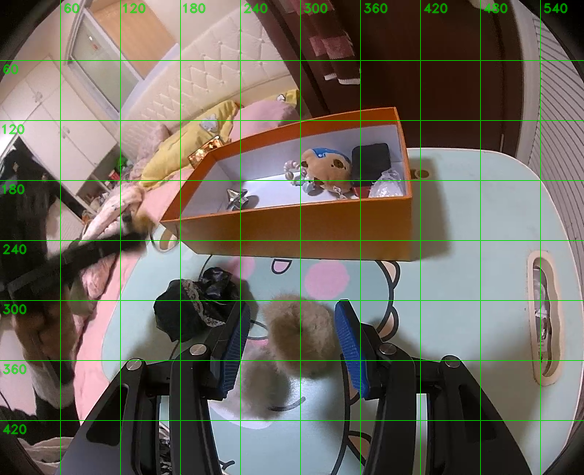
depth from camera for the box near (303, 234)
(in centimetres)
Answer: around 16.7 centimeters
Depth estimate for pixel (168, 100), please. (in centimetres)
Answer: around 91.1 centimeters
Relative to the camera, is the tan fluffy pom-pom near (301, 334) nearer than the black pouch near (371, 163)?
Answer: yes
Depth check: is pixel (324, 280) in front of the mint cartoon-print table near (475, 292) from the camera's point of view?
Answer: no
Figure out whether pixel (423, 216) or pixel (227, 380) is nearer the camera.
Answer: pixel (227, 380)
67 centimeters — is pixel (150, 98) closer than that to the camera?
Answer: no
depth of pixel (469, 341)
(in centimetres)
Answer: around 10.6 centimeters
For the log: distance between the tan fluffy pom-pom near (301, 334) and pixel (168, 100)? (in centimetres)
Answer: around 135.8 centimeters
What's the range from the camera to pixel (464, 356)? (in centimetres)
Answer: around 10.2 centimeters
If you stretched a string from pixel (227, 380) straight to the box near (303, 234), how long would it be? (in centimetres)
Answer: around 11.6 centimeters
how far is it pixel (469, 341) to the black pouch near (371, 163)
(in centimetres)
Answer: around 17.1 centimeters
